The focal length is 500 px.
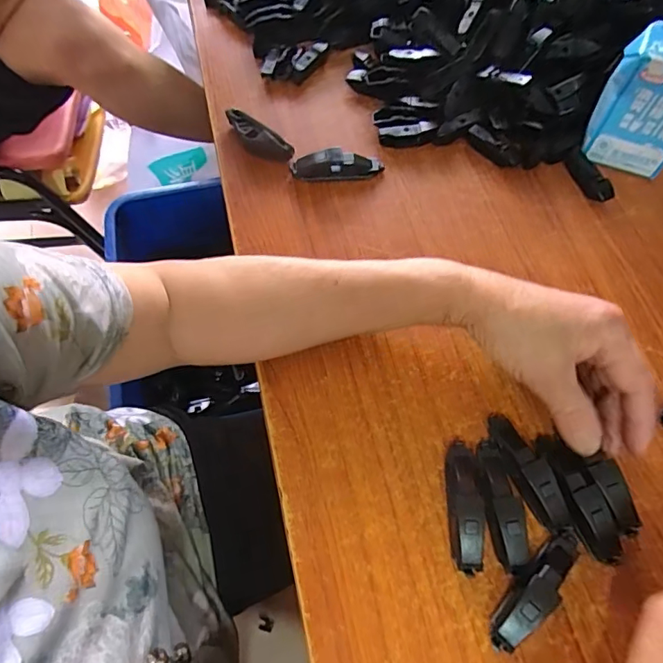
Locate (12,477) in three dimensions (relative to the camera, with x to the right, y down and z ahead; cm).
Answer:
(-14.6, 6.6, 22.2)

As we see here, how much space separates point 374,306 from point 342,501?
0.133m

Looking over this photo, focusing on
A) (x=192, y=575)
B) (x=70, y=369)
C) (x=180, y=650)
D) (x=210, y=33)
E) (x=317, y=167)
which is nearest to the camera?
(x=70, y=369)

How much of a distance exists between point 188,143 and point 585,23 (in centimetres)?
66.5

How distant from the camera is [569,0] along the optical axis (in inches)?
18.06

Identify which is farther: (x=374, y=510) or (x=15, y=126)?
(x=15, y=126)

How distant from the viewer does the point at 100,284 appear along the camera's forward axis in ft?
0.930

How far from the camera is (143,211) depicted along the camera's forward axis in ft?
2.673

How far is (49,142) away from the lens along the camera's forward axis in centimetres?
72.2

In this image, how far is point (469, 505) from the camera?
321 mm

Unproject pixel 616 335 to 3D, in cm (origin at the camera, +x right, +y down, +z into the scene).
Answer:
(17.0, 0.2, 31.1)

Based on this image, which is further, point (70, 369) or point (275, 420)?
point (275, 420)

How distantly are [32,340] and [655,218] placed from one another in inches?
18.66

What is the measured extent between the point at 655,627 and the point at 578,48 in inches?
17.85

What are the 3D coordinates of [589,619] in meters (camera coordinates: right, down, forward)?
(0.155, 0.174, 0.316)

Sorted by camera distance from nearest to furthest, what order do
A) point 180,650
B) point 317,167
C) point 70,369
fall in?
1. point 70,369
2. point 180,650
3. point 317,167

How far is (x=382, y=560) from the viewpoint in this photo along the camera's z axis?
328 mm

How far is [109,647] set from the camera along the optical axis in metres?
0.235

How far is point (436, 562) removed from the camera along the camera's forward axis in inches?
12.92

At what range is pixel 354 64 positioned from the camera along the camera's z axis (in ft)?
1.662

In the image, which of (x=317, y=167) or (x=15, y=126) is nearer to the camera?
(x=317, y=167)

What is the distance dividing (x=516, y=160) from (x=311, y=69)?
0.732 ft

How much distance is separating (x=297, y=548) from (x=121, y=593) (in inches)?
4.43
